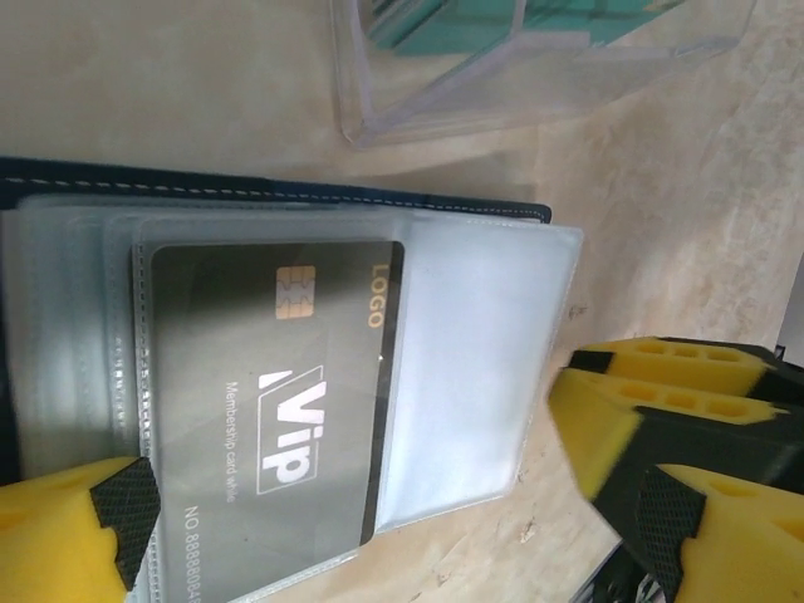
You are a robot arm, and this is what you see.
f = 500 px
Vertical misalignment, gripper frame, to the grey credit card at (271, 338): how much and which way in centimetres? A rough figure will do. Tell me briefly. -> The grey credit card at (271, 338) is 2 cm up.
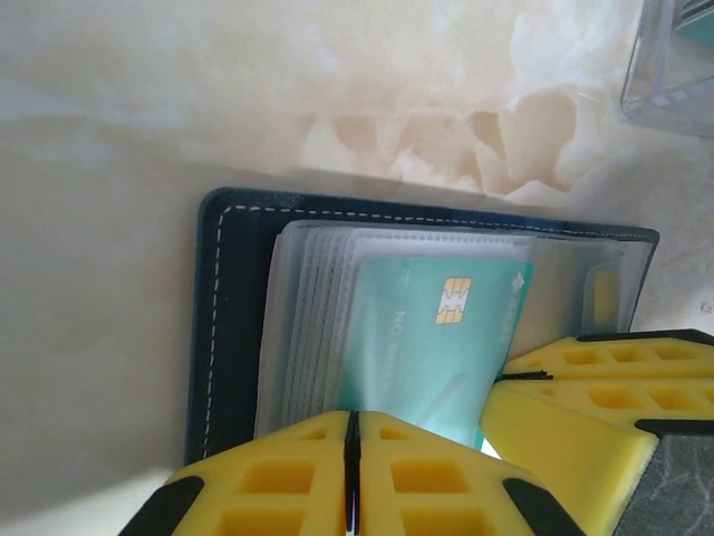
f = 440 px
Vertical misalignment, gripper frame, to the teal-green credit card at (432, 318): how much and which way in centimetres? A rough figure will do. Tell me briefly. -> The teal-green credit card at (432, 318) is 2 cm up.
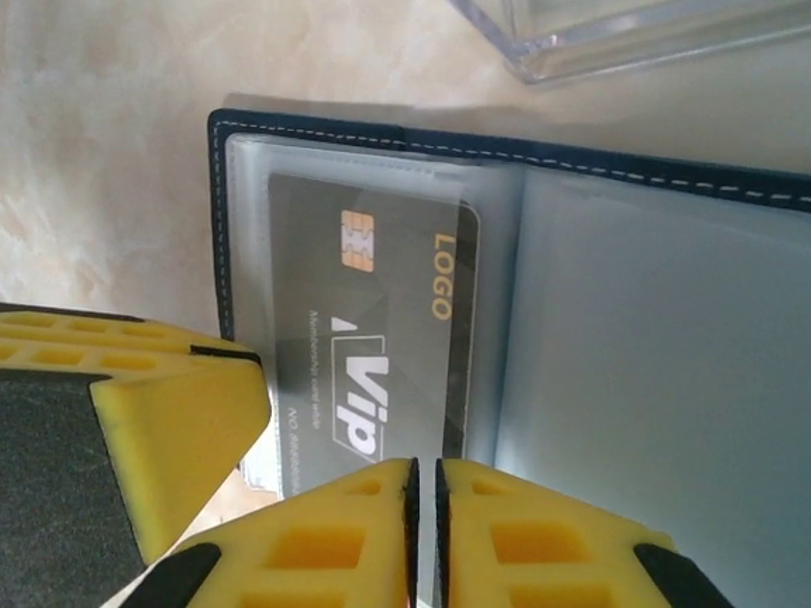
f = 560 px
Vertical misalignment, gripper frame, to the dark VIP card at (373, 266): how much and which way in centimetres? A rough figure will do. Tell me briefly. -> The dark VIP card is 3 cm up.
